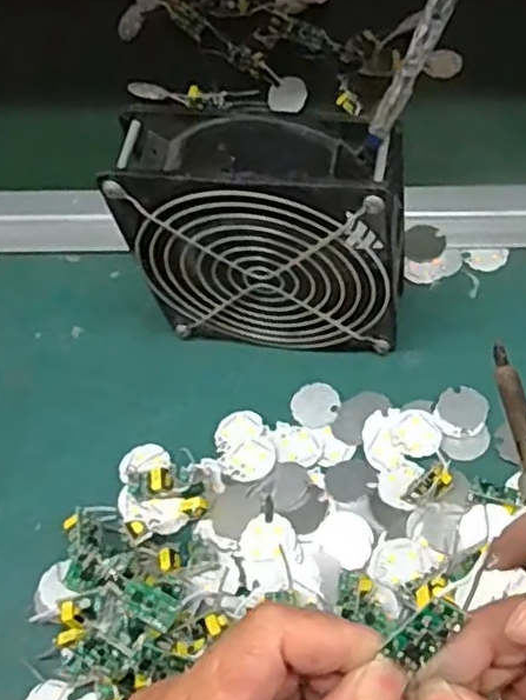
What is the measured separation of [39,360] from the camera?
42.0 cm

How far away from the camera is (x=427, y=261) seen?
0.41 meters

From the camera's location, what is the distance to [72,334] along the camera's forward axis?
426 mm

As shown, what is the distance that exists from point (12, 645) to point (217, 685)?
0.18 m

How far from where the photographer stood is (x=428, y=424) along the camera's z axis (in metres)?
0.36

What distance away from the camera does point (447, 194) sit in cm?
42.8

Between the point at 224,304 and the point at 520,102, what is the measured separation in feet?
0.83

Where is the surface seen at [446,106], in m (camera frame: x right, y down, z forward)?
(0.117, -0.153, 0.479)

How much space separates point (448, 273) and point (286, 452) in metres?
0.13

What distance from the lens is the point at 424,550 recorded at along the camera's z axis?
0.32m

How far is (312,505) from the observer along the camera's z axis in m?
0.34

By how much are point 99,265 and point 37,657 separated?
214 mm

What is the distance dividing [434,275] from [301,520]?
15.6cm

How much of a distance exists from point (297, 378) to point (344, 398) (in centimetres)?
2.7

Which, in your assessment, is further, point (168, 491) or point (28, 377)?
point (28, 377)

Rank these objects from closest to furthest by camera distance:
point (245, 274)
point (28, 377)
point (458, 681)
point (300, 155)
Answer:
1. point (458, 681)
2. point (300, 155)
3. point (245, 274)
4. point (28, 377)

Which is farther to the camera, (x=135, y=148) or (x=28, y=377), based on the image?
(x=28, y=377)

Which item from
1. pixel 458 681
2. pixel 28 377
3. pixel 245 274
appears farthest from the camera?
pixel 28 377

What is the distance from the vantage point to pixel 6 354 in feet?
1.39

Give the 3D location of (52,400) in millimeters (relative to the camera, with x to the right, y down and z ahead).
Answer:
(-106, 27, 404)

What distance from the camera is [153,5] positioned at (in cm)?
54.6

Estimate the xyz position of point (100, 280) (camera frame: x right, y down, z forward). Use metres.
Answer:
(-0.089, -0.038, 0.442)
